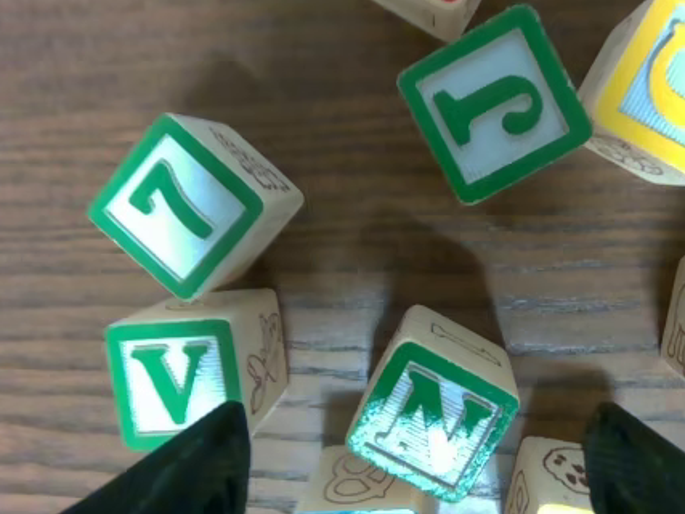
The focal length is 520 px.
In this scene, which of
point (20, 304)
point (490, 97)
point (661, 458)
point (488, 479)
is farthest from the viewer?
point (20, 304)

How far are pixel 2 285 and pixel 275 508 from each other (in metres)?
0.102

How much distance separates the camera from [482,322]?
137 mm

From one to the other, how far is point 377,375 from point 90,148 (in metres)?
0.100

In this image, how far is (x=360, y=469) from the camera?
5.39 inches

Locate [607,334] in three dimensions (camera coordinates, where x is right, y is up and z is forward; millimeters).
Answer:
(70, -21, 130)

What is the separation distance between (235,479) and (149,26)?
0.115 m

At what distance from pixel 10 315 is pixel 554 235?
15.6cm

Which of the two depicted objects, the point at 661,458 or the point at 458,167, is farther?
the point at 458,167

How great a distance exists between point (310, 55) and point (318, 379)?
87 mm

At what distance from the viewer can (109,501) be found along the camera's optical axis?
0.065m

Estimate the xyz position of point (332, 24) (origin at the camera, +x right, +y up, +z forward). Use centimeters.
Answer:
(-0.2, 5.9, 13.3)

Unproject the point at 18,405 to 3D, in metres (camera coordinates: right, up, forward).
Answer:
(-0.095, -0.044, 0.169)

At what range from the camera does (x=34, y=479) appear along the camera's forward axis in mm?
172

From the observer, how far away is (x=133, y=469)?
73mm

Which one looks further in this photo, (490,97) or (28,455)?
(28,455)

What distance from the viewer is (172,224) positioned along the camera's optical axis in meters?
0.117

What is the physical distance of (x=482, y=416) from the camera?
11.0 centimetres

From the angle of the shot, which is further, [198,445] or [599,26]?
[599,26]

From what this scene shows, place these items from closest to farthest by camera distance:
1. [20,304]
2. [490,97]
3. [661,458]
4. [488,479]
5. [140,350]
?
1. [661,458]
2. [490,97]
3. [140,350]
4. [488,479]
5. [20,304]

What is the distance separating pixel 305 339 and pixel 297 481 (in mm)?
43

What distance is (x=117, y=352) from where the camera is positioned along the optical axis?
124mm

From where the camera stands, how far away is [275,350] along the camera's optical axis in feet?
0.462
